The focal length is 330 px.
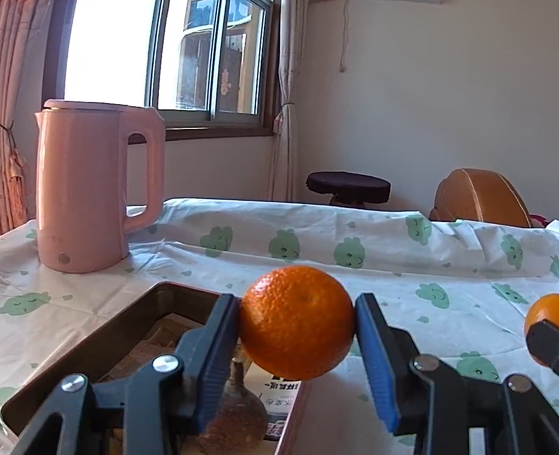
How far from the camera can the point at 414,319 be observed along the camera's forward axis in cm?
31.8

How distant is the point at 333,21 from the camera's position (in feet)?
7.493

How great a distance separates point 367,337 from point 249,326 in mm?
41

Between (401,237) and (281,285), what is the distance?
1.275ft

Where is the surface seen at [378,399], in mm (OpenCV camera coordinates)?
(26, 47, 76)

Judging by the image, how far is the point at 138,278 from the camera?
1.186 ft

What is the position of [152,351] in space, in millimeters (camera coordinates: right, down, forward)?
(-109, 106, 247)

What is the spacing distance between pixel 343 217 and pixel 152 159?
287mm

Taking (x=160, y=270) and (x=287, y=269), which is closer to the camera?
(x=287, y=269)

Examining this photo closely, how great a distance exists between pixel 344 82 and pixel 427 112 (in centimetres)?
71.0

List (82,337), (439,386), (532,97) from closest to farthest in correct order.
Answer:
(439,386) < (82,337) < (532,97)

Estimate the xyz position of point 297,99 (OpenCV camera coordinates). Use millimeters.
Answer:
(135, -1014, 2426)

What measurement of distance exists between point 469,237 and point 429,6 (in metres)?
2.495

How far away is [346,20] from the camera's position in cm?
224.4

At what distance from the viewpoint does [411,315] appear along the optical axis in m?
0.324

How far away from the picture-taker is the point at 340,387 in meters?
0.227

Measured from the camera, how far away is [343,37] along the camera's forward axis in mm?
2293

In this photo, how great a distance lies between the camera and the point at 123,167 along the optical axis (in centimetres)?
38.5

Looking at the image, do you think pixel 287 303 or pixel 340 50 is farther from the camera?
pixel 340 50

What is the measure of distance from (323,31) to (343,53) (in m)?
0.274

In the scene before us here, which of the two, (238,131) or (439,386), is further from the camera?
(238,131)

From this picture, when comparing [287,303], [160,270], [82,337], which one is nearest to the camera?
[287,303]

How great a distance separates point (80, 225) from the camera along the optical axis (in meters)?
0.351
